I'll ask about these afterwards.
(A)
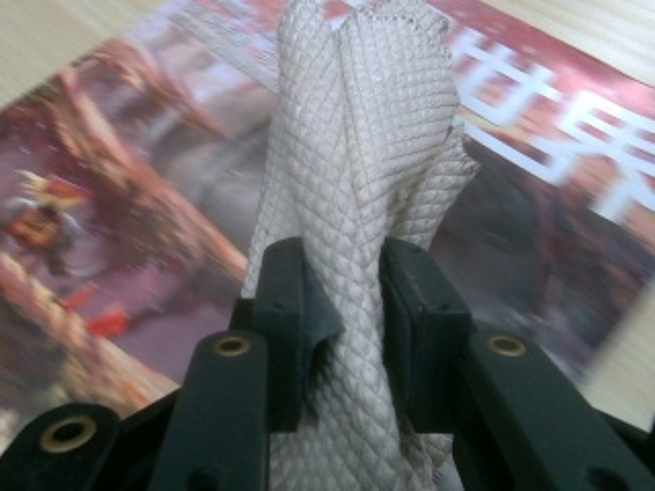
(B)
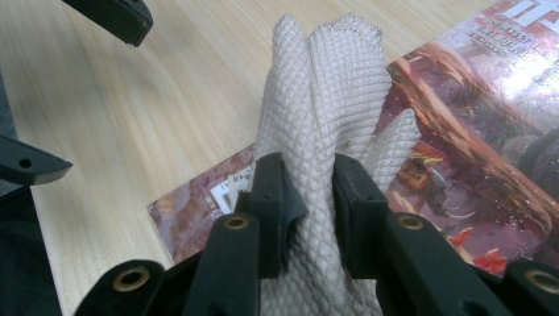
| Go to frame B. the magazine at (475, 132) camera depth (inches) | 5 |
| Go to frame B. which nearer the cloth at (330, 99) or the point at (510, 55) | cloth at (330, 99) |
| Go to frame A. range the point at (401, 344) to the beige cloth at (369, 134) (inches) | 2 |
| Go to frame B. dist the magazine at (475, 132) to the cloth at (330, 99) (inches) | 3 |
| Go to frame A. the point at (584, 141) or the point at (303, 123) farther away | point at (584, 141) |
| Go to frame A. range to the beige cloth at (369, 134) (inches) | 4 |
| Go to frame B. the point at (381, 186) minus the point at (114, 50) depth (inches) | -3 |
